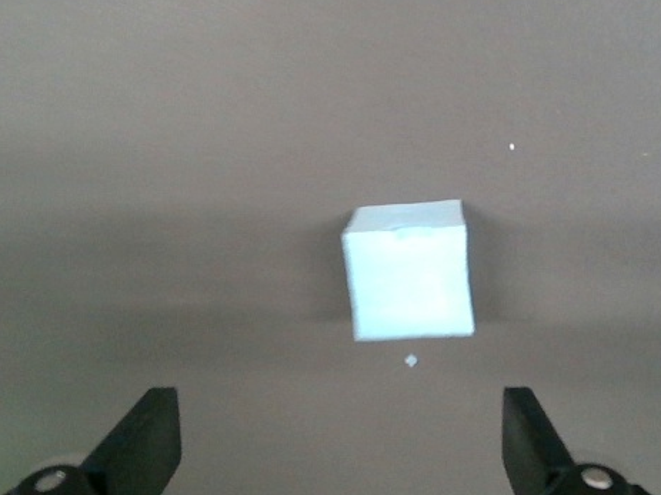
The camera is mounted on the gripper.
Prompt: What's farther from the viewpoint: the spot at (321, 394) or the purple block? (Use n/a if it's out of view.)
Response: n/a

